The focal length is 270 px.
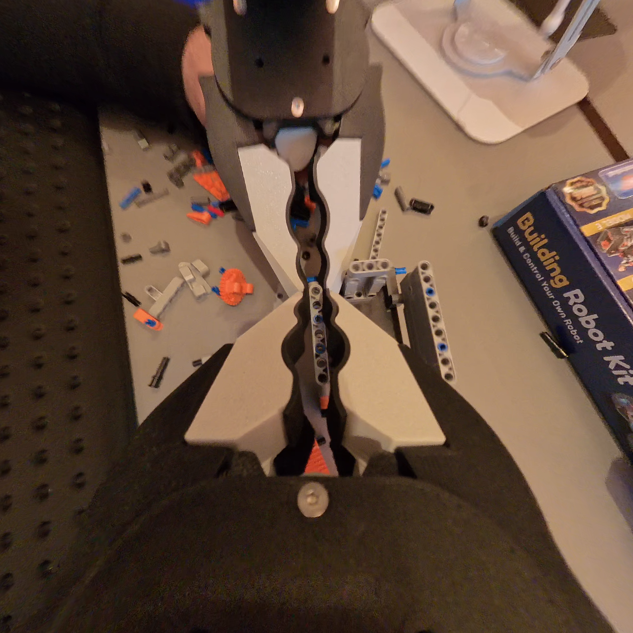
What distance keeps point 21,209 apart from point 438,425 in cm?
34.0

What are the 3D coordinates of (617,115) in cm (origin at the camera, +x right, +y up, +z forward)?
(33.3, 22.2, 29.4)

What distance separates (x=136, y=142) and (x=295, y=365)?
27.4 cm

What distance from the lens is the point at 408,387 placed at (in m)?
0.077

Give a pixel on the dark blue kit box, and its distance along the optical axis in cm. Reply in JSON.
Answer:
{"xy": [565, 291], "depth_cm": 20.4}

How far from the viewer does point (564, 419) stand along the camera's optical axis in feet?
0.690

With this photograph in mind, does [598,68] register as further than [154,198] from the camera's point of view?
Yes

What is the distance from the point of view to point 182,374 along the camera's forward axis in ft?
0.697

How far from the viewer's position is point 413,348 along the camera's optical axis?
17.9cm

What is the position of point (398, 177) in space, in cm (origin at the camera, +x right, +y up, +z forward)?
(8.2, 13.9, 26.6)

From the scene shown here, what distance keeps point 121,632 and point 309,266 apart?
22.2cm

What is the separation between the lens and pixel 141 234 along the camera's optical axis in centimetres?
24.2

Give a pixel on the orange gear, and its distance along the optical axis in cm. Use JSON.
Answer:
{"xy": [234, 286], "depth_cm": 20.2}

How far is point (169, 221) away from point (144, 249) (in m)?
0.035

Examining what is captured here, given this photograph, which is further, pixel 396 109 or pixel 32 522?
pixel 396 109

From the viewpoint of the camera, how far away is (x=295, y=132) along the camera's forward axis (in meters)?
0.147

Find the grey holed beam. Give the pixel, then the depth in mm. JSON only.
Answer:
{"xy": [318, 335], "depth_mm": 147}

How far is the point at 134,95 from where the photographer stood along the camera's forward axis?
0.766ft

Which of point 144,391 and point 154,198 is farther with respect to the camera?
point 154,198

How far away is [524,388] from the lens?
21.6 cm
